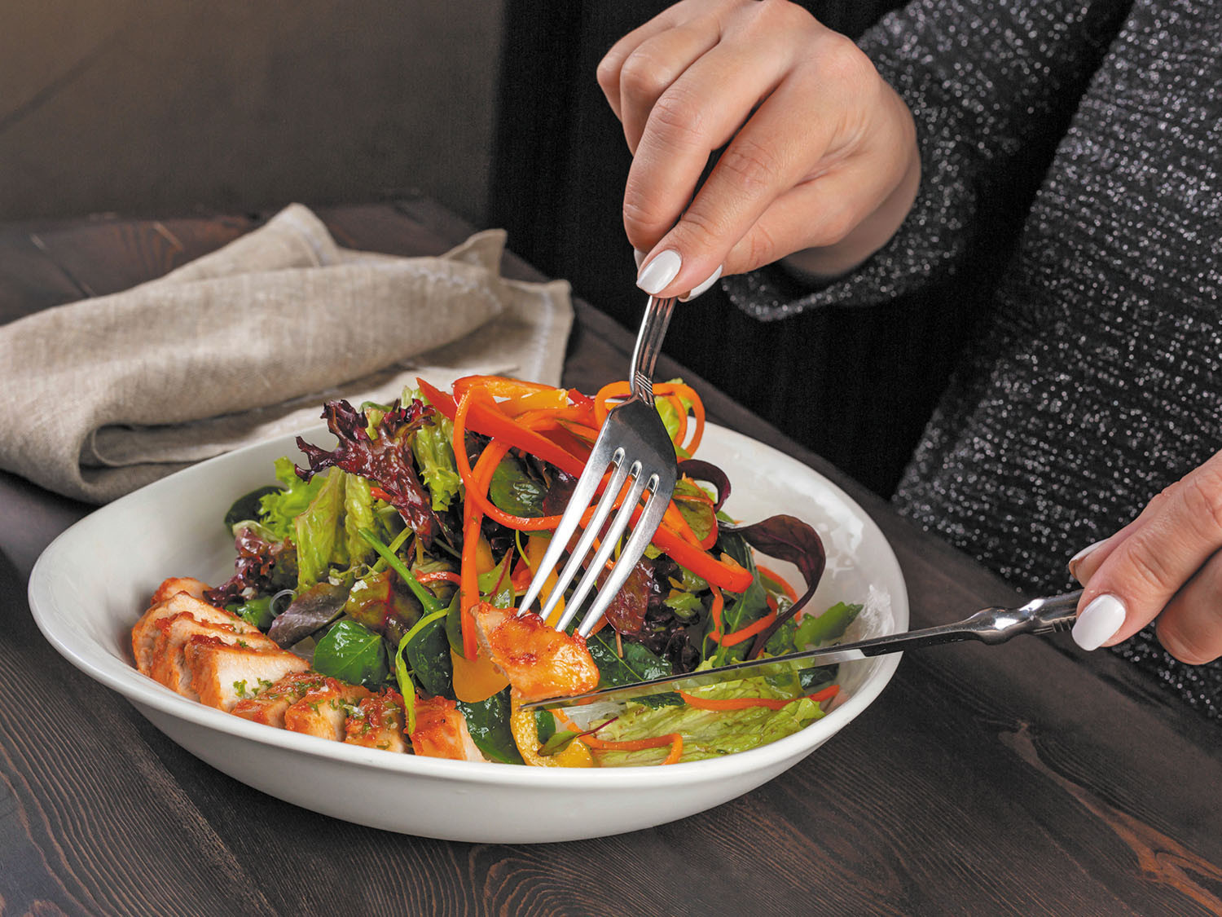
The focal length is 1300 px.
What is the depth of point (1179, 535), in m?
0.329
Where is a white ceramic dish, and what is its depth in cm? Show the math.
Position in the image: (420, 785)
Edges: (48, 638), (885, 681)
Size in the image = √((885 − 48)² + (681 − 638)²) = 838 px
Actual size ≈ 22.1 cm
Depth = focal length × actual size ÷ size in the image = 1300 × 22.1 ÷ 838 = 34.3 cm
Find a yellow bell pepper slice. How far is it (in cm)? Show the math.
Position in the image: (533, 743)
Edges: (510, 721), (591, 767)
Size in the image = √((591 − 510)² + (767 − 721)²) = 93 px
Actual size ≈ 2.6 cm
Depth = focal length × actual size ÷ size in the image = 1300 × 2.6 ÷ 93 = 36.3 cm
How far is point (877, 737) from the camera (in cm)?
41.6
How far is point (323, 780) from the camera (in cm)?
32.3
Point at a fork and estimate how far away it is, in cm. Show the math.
Position in the image: (630, 474)
Edges: (562, 628), (672, 298)
Size in the image = √((672 − 562)² + (628 − 298)²) = 348 px
Actual size ≈ 10.5 cm
Depth = focal length × actual size ÷ size in the image = 1300 × 10.5 ÷ 348 = 39.2 cm
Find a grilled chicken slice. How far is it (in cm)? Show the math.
Position in the image: (534, 654)
Edges: (472, 611), (593, 689)
Size in the image = √((593 − 472)² + (689 − 611)²) = 144 px
Actual size ≈ 3.9 cm
Depth = focal length × actual size ÷ size in the image = 1300 × 3.9 ÷ 144 = 35.2 cm
